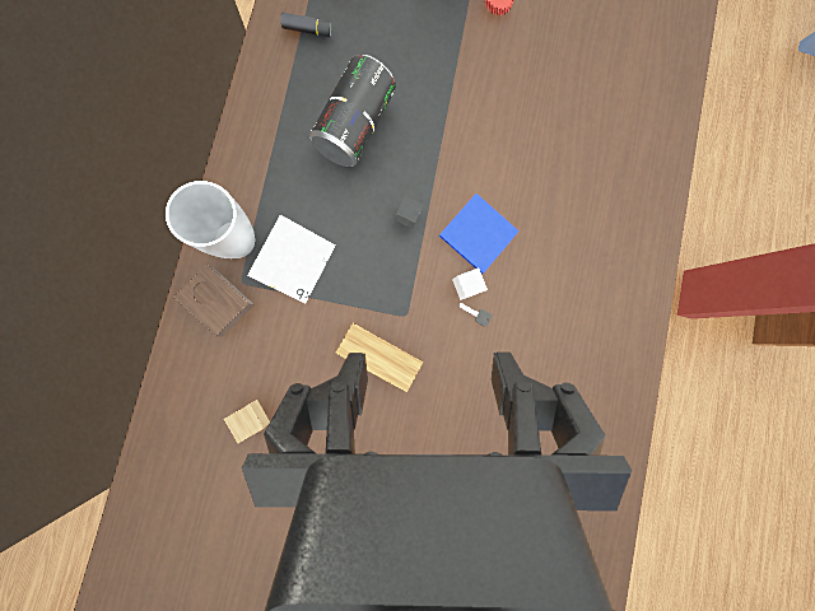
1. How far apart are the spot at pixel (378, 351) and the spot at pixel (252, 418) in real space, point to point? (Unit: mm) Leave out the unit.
167
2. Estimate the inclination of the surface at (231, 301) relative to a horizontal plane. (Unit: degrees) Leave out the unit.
0
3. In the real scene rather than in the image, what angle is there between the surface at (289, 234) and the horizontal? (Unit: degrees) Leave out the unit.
15
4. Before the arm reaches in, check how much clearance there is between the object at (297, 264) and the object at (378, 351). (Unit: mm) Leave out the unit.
67
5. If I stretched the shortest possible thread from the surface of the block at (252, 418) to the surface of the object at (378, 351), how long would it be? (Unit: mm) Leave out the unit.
115
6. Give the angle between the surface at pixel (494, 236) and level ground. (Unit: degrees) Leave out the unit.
0
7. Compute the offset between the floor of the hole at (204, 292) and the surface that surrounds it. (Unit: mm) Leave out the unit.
4
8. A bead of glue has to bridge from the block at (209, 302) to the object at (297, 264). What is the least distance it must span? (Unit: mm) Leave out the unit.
23
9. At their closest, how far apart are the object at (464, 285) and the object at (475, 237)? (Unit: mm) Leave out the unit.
7
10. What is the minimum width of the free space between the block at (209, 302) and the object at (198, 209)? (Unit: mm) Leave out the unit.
16
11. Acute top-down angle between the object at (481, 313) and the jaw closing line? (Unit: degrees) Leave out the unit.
29
